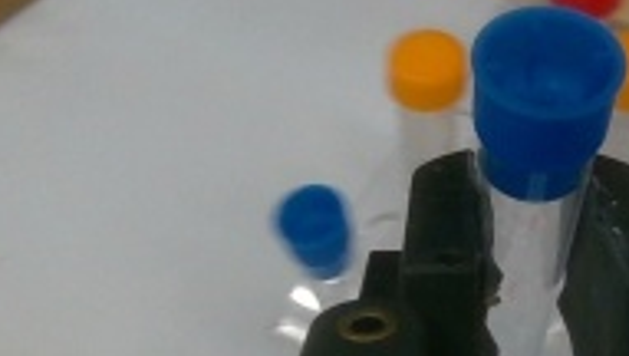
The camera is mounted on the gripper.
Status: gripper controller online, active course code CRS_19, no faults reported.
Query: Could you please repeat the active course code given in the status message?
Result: The code is CRS_19.
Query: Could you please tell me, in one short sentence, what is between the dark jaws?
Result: A clear tube with a blue cap is between the dark jaws.
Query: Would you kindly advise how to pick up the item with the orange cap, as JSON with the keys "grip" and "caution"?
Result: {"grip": "Hold the clear body gently below the cap, keeping it upright", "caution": "Avoid squeezing hard or knocking the items nearby"}
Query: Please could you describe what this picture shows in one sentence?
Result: A dark gripper holds a clear tube with a blue cap above a white surface, with other items with blue, orange and red caps nearby.
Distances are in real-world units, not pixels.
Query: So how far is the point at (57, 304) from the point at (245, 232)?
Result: 7.3 cm.
